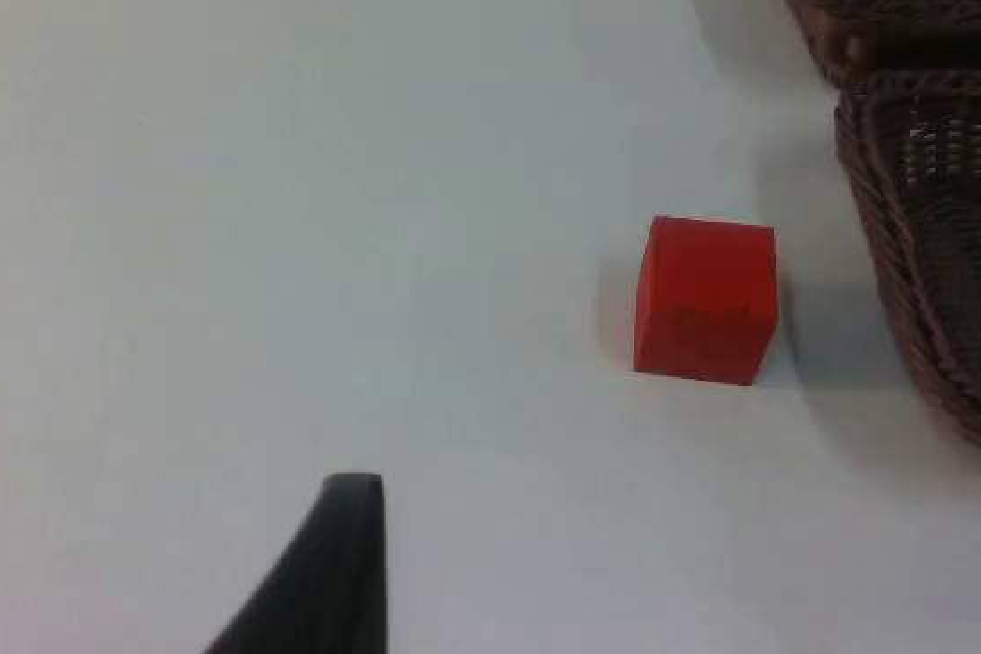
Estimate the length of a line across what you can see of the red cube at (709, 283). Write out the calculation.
True size ~ 6.7 cm
Opposite edges: (697, 380), (717, 220)
Apparent size = sqrt((717 - 697)**2 + (380 - 220)**2) = 161 px
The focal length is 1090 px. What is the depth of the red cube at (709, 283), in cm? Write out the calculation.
Distance = focal length * true size / apparent size = 1090 * 6.7 / 161 = 45.4 cm
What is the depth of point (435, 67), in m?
0.599
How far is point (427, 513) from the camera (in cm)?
42.5
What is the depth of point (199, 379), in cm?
46.8
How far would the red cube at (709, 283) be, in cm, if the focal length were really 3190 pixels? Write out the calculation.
Distance = focal length * true size / apparent size = 3190 * 6.7 / 161 = 132.8 cm
